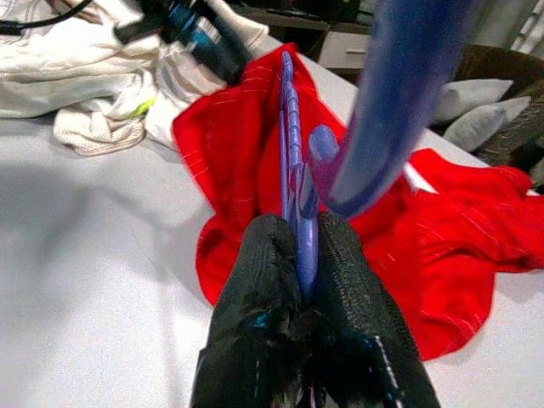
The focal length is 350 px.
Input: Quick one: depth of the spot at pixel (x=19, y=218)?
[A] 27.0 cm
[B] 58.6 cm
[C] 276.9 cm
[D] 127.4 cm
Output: A
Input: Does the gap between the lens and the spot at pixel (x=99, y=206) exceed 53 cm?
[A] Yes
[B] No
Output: B
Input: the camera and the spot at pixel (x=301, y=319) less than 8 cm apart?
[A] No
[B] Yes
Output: B
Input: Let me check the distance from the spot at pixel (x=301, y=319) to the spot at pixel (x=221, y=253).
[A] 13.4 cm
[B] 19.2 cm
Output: B
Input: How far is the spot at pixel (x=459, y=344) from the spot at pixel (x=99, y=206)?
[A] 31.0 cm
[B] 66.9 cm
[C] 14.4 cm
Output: A
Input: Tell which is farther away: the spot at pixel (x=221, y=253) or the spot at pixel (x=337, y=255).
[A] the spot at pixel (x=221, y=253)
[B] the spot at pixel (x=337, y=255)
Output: A
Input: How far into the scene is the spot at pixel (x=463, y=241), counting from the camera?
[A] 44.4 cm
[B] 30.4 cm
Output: B
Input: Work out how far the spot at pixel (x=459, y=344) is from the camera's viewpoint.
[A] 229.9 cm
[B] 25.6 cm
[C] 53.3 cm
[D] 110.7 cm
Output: B
